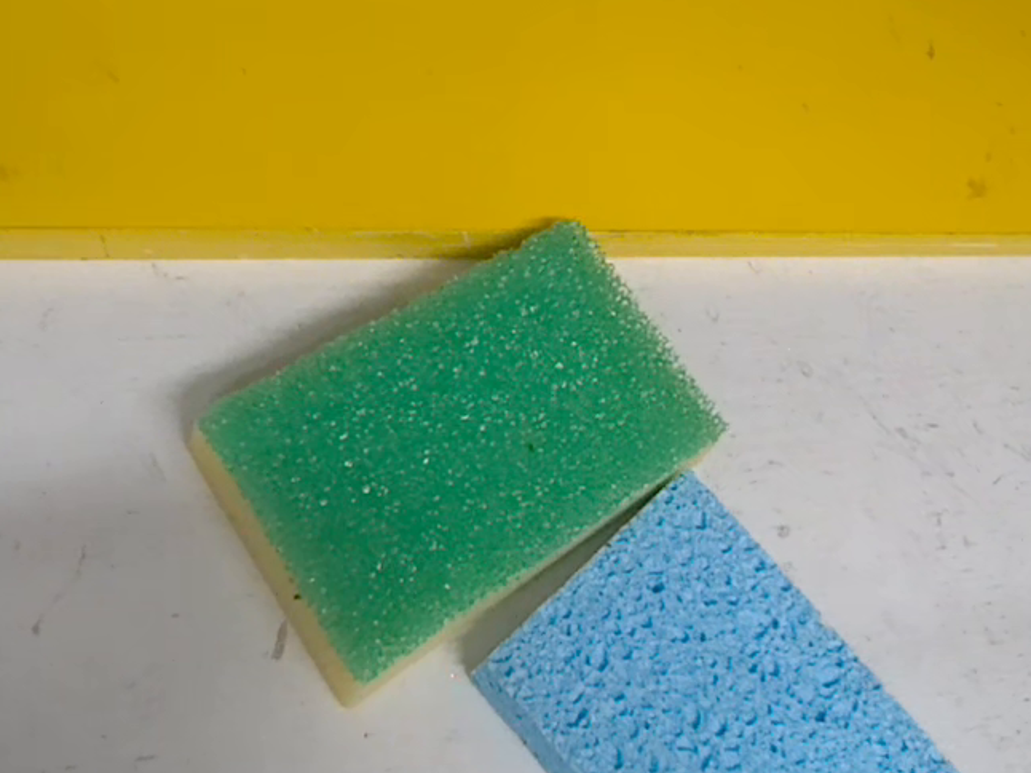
If this photo were mirrored by mistake, on which side of the green sponge at 487,422 would the blue sponge at 711,721 appear, right or left?
left
Which image direction, right or left, takes a centred tool toward the blue sponge at 711,721?
right
